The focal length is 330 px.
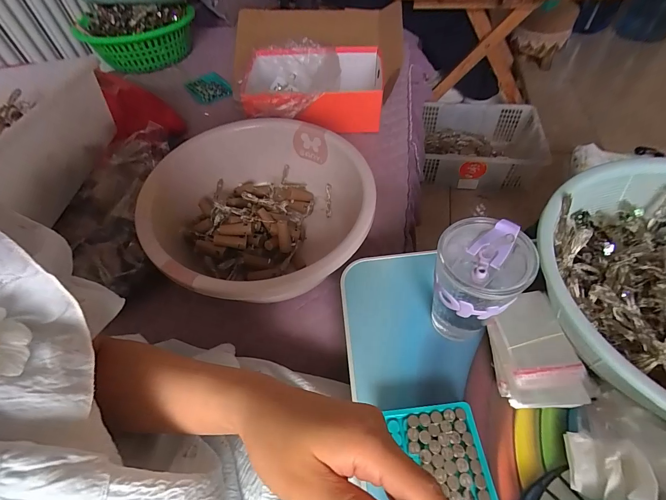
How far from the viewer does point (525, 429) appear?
34.0cm

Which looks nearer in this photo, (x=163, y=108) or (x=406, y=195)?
(x=406, y=195)

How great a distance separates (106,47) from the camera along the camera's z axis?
0.880m

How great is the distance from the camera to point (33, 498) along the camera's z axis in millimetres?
160

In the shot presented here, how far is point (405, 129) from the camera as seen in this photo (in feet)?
2.514

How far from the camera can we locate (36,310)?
19.6 cm

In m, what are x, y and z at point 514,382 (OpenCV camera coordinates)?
(0.187, 0.137, 0.344)

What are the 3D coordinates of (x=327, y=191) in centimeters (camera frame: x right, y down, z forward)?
(-1.0, -10.8, 61.2)

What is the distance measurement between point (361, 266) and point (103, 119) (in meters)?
0.511

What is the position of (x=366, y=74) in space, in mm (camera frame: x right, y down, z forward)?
(81, -421, 804)

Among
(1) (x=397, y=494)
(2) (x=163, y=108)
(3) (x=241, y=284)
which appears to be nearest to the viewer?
(1) (x=397, y=494)

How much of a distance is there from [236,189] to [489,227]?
46.1cm

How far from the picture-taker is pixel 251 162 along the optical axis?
62.1 cm

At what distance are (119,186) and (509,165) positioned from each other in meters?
1.074

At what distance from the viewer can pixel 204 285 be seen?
15.82 inches

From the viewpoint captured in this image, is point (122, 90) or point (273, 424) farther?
point (122, 90)

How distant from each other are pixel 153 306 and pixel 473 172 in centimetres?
103.2

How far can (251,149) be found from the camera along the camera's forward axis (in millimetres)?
602

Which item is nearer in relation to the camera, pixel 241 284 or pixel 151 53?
pixel 241 284

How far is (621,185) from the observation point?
0.403 meters

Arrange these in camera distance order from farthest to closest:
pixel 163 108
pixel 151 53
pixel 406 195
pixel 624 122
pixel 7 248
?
pixel 624 122 → pixel 151 53 → pixel 163 108 → pixel 406 195 → pixel 7 248

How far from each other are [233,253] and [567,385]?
1.496 ft

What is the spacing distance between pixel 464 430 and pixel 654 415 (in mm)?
165
